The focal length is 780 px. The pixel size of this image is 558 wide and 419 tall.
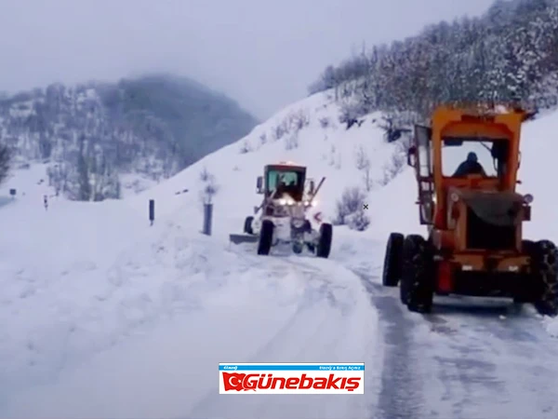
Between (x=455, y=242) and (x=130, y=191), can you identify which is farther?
(x=130, y=191)

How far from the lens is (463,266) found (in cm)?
1035

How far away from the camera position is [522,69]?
4101 cm

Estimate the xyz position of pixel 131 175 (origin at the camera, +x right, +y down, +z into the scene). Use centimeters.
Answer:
(-1453, -335, 7735)

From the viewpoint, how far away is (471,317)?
10.2 m

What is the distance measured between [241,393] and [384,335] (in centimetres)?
318

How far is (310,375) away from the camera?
6.13 m

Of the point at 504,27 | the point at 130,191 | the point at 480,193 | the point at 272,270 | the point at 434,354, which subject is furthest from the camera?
the point at 130,191

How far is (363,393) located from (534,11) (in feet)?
202

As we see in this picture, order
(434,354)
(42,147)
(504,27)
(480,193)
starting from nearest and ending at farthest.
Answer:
(434,354) < (480,193) < (42,147) < (504,27)

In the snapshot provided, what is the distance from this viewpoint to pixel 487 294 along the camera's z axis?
1043cm

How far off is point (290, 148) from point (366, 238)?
4142 cm

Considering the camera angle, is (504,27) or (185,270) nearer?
(185,270)

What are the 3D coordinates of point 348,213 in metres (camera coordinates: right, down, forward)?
(3.20, 0.19, 36.04)

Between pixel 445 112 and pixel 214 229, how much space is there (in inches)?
960

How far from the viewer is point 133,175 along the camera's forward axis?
78417 mm

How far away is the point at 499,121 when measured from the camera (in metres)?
11.7

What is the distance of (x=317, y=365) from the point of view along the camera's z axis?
6472 mm

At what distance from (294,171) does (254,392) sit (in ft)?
55.4

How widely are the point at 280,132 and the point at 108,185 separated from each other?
56.2 feet

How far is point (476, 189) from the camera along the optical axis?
37.8 feet

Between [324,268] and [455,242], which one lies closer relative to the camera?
[455,242]

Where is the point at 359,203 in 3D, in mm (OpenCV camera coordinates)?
(3755, -282, 36404)
